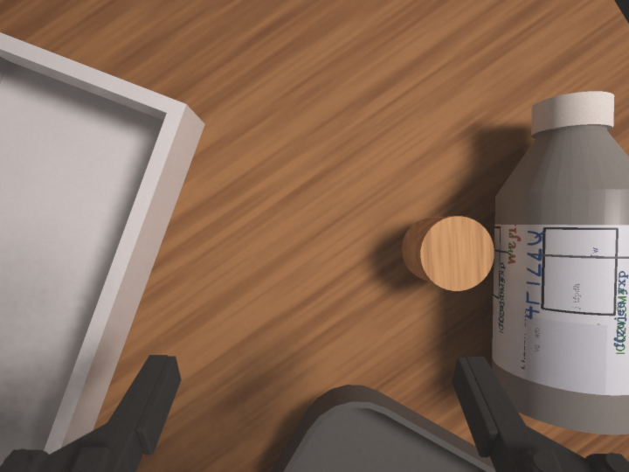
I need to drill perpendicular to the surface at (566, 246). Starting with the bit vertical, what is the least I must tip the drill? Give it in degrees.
38°.

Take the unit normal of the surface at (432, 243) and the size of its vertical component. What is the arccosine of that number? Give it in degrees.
0°.

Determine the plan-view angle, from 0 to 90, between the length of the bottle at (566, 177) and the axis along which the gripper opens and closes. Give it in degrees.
90°.

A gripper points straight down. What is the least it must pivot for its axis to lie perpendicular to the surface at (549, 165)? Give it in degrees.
60°.

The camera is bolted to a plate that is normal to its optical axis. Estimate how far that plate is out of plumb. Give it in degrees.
87°.

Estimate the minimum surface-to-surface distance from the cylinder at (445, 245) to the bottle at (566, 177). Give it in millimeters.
4mm.

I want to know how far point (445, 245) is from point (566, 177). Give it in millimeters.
52mm.

